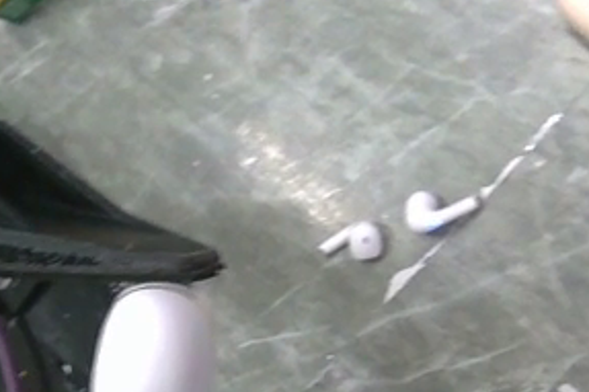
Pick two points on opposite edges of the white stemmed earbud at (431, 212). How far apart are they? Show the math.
Physical size: about 3.0 cm
Edges: (405, 212), (475, 212)
Size in the image = 475 - 405 = 70 px
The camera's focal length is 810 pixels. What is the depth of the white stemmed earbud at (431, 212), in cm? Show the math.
Distance = focal length * physical size / size in the image = 810 * 3.0 / 70 = 34.7 cm
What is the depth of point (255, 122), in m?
0.405
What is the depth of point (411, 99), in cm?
36.6
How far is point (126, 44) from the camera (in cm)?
44.1
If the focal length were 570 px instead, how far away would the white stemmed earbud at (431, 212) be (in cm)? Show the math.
Distance = focal length * physical size / size in the image = 570 * 3.0 / 70 = 24.4 cm
